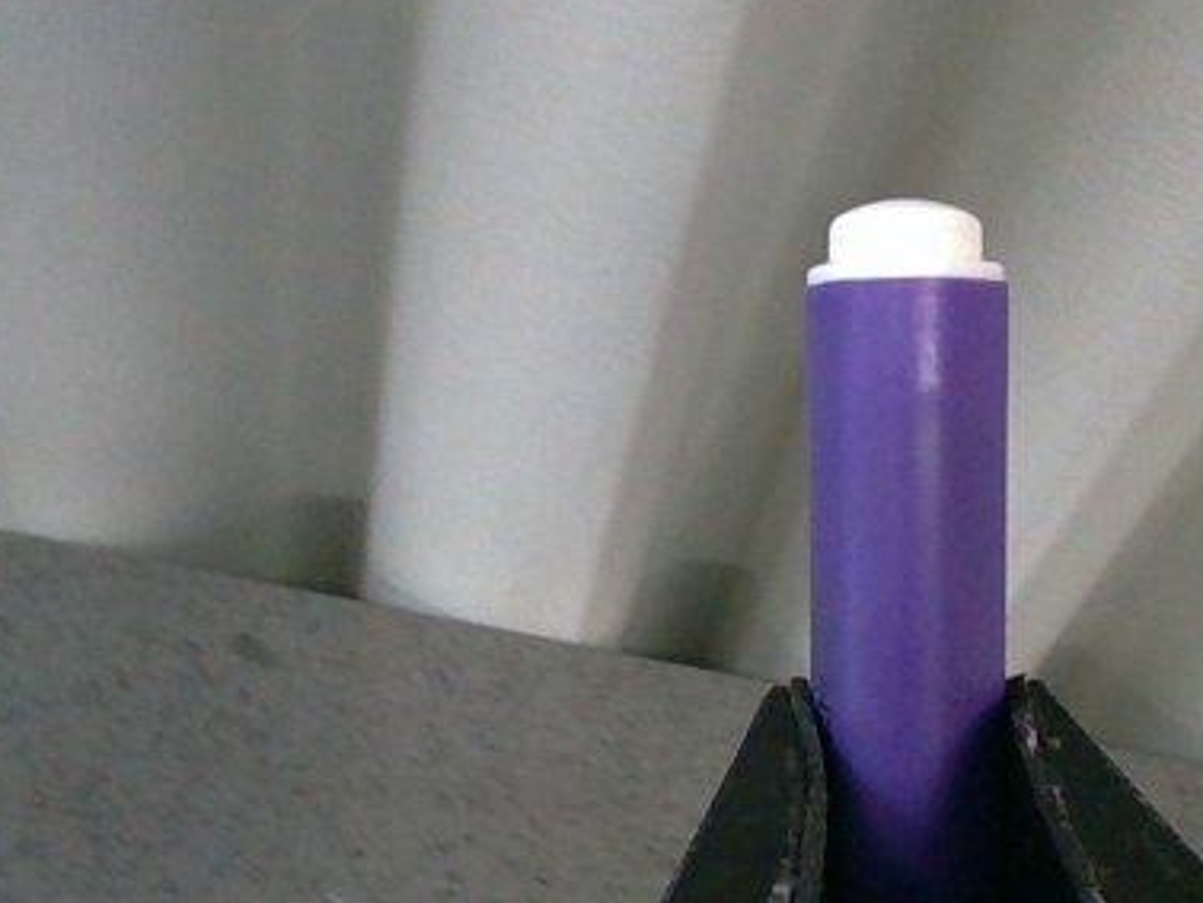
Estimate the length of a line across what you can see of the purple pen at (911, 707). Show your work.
Actual size ≈ 1.2 cm
Endpoints: (822, 706), (997, 708)
Size in the image = √((997 − 822)² + (708 − 706)²) = 175 px
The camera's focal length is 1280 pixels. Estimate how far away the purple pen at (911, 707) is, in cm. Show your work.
Depth = focal length × actual size / size in the image = 1280 × 1.2 / 175 = 8.8 cm
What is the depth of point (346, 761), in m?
0.364
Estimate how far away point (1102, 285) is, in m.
0.327
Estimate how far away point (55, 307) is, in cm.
33.0
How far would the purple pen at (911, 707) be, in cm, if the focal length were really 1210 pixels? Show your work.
Depth = focal length × actual size / size in the image = 1210 × 1.2 / 175 = 8.3 cm
